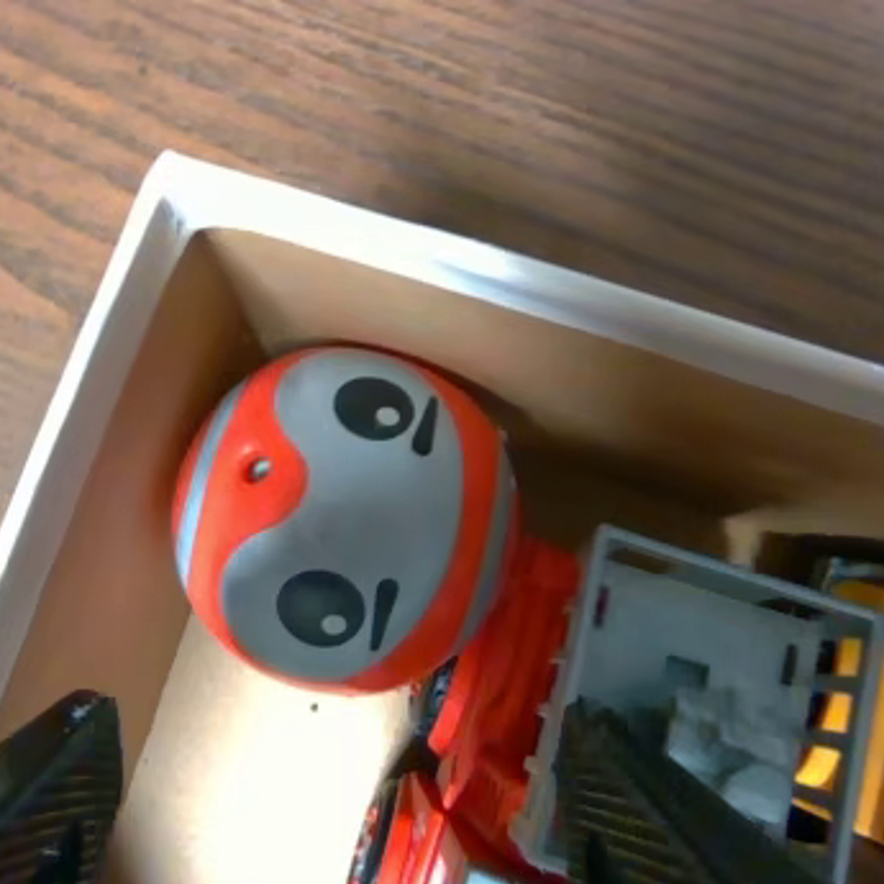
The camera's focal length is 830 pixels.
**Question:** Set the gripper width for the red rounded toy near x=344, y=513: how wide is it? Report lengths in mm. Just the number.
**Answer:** 51

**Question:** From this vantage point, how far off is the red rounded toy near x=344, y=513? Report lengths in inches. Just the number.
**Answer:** 5

